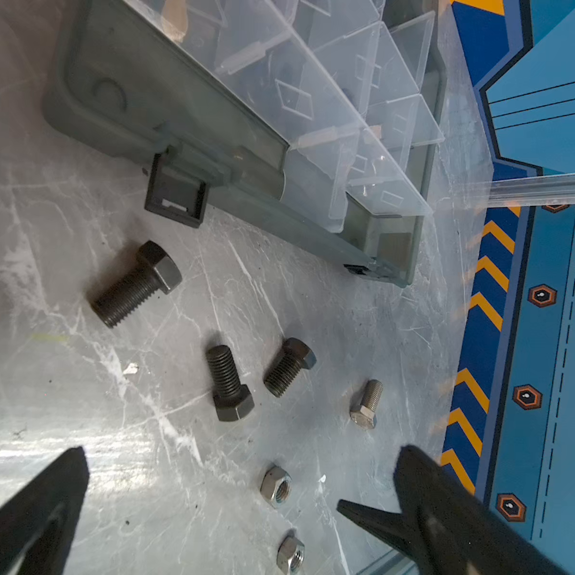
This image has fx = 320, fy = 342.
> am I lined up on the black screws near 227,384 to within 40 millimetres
No.
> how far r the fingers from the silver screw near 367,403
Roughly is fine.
296 millimetres.
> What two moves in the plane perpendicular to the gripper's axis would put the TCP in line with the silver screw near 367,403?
Right by 137 millimetres, then down by 178 millimetres.
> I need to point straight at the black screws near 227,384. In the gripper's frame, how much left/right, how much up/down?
Left by 8 millimetres, then down by 53 millimetres.
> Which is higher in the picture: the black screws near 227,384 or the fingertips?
The black screws near 227,384.
